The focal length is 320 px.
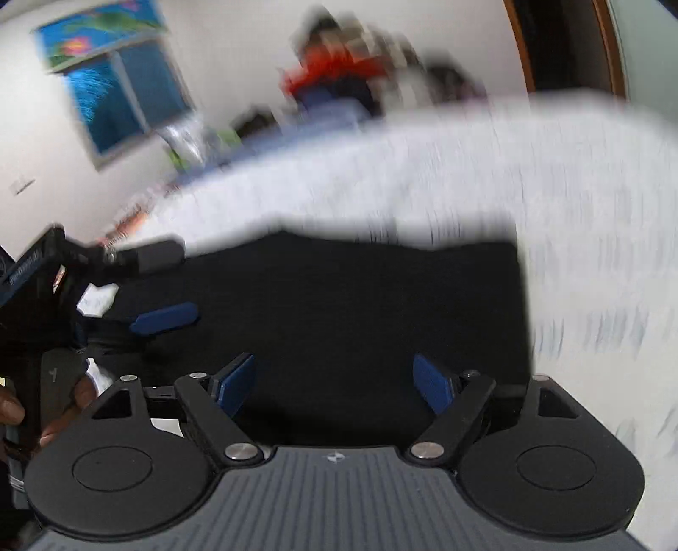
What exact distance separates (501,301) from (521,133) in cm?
33.9

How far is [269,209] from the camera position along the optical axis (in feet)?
1.427

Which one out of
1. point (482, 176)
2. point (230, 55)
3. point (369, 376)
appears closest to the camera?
point (369, 376)

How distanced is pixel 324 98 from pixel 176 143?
1334mm

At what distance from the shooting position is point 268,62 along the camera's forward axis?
7.676ft

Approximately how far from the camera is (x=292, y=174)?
0.536m

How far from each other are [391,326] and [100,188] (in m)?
2.645

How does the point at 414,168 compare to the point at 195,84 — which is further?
the point at 195,84

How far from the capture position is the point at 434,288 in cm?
16.9

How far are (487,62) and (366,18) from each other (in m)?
0.968

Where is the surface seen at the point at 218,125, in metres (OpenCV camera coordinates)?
(-1.185, -1.593, 2.676)

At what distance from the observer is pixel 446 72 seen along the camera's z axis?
5.590 ft

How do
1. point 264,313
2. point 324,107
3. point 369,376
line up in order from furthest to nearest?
1. point 324,107
2. point 264,313
3. point 369,376

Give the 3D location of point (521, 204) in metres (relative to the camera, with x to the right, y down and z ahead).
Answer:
(0.153, -0.070, 0.229)

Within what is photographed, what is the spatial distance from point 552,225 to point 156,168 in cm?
283.7

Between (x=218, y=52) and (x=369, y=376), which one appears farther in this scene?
(x=218, y=52)

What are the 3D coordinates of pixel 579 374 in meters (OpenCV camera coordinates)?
(0.113, 0.041, 0.113)

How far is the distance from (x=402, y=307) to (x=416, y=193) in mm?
182

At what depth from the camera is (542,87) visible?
1.724 m

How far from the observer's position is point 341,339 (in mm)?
167

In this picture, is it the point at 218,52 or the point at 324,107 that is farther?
the point at 218,52

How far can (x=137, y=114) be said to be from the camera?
201.6 cm

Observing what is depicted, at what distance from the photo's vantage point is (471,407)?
0.236 feet
